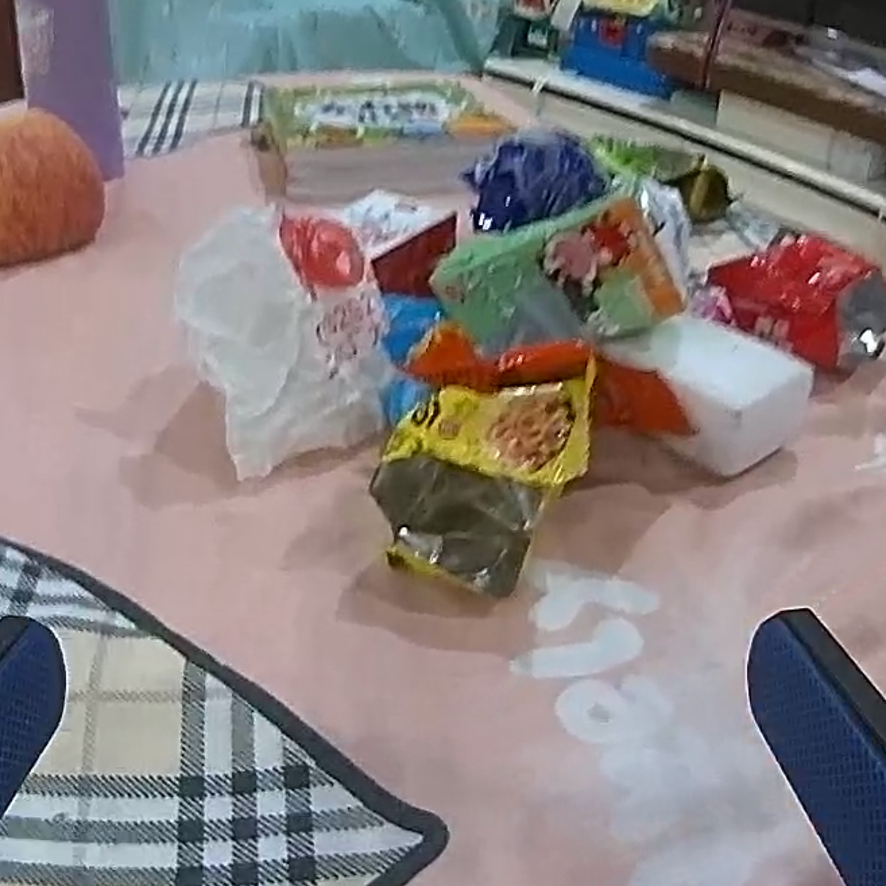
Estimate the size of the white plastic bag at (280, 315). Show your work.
Actual size ≈ 8.4 cm
Opposite edges: (243, 206), (326, 449)
Size in the image = √((326 - 243)² + (449 - 206)²) = 257 px
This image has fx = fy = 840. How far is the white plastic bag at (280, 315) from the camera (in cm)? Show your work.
Distance = focal length × actual size / size in the image = 840 × 8.4 / 257 = 27.5 cm
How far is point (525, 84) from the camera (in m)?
1.702
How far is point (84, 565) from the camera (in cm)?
23.1
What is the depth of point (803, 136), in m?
1.231
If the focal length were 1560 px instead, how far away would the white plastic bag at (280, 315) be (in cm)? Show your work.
Distance = focal length × actual size / size in the image = 1560 × 8.4 / 257 = 51.0 cm
